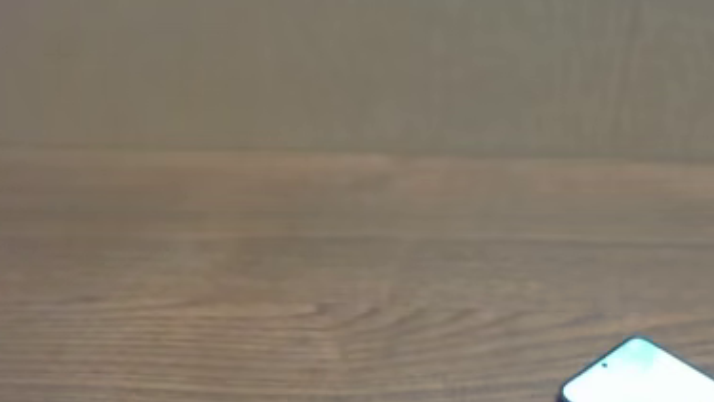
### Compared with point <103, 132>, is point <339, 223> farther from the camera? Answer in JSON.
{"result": false}

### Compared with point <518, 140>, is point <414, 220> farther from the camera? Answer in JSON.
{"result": false}

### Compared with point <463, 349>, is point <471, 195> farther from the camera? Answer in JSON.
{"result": true}

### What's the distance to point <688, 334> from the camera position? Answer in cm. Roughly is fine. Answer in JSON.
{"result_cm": 36}

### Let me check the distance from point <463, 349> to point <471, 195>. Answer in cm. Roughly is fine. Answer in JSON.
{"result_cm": 21}

